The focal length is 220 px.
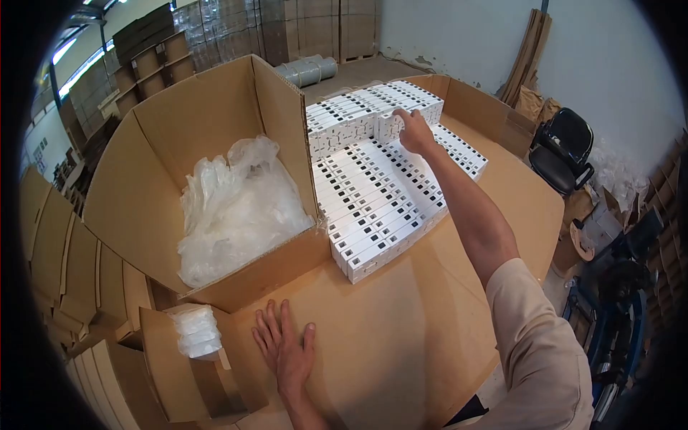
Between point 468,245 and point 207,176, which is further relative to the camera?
point 207,176

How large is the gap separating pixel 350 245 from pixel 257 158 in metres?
0.265

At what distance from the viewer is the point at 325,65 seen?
2.771 meters

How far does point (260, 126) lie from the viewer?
18.37 inches

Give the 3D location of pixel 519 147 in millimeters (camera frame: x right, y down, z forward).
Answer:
(1213, -402, 1301)

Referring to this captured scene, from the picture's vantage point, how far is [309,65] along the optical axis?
268.2cm

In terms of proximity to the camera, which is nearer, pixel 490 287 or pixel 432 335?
pixel 490 287

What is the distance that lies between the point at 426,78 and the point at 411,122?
1.649 ft

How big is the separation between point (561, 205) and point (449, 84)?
2.321ft

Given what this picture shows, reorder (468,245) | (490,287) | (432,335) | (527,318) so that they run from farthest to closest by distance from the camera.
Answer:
(432,335), (468,245), (490,287), (527,318)

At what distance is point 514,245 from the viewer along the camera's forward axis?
24.6cm

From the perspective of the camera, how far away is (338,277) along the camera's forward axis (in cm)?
44.8

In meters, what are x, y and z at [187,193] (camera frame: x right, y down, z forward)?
(-0.400, -0.015, 0.398)

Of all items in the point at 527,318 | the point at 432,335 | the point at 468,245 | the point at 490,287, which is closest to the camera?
the point at 527,318

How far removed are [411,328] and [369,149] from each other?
0.448 metres

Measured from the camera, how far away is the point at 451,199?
356 mm

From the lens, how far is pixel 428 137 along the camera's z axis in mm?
455

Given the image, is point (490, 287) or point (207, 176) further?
point (207, 176)

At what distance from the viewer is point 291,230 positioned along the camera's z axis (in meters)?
0.444

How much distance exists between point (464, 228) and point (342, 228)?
225 millimetres

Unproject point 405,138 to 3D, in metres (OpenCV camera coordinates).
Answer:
(0.107, -0.140, 0.479)

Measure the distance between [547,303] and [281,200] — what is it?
50.9cm

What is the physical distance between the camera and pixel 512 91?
237.2 centimetres
